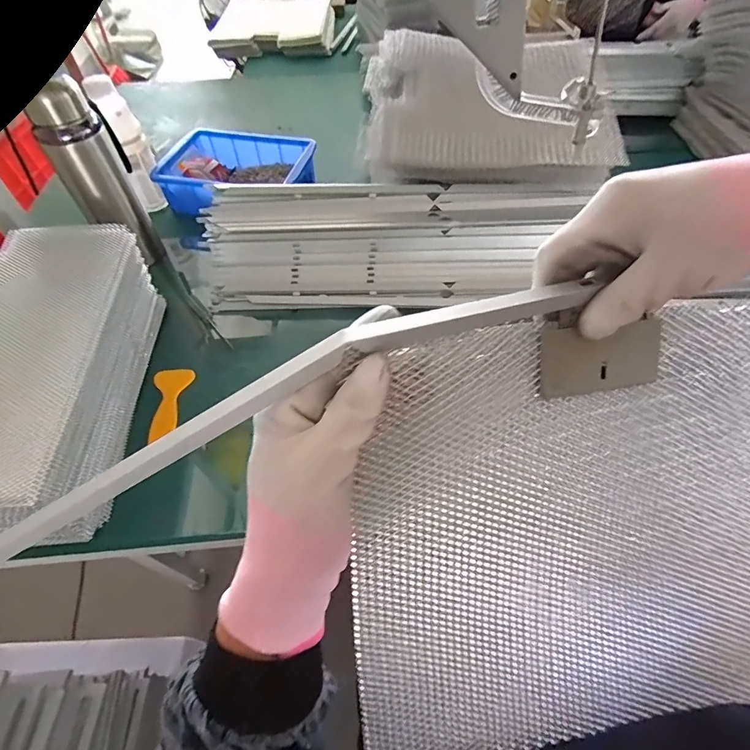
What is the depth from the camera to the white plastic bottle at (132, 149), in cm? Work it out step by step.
Opposite edges: (96, 74), (163, 209)
True span across the view ≈ 24.5 cm
Span in pixels = sqrt((163 - 96)^2 + (209 - 74)^2) = 151 px
Focal length ≈ 420 px
Distance from the camera = focal length * true span / span in pixels = 420 * 24.5 / 151 = 68.1 cm
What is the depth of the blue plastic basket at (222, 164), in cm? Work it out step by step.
Opposite edges: (156, 184), (312, 139)
True span across the view ≈ 28.7 cm
Span in pixels = sqrt((312 - 156)^2 + (184 - 139)^2) = 162 px
Distance from the camera = focal length * true span / span in pixels = 420 * 28.7 / 162 = 74.4 cm
